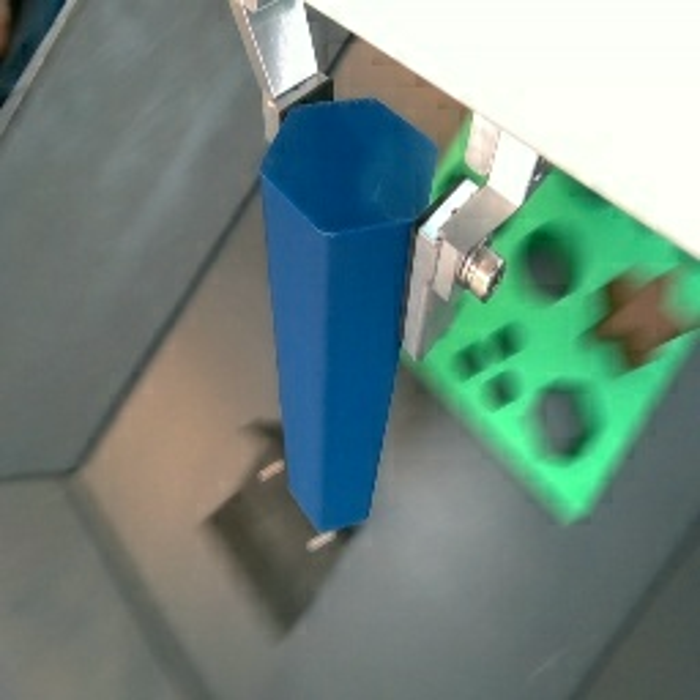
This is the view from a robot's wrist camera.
Say the depth of the point at (436,611).
1) 19 cm 2) 41 cm
2)
What's the distance to the point at (88,466) from the camera position?
1) 109 cm 2) 52 cm
2)
What's the camera depth reading for the point at (108,181)?
1) 84 cm 2) 45 cm 3) 158 cm
2)
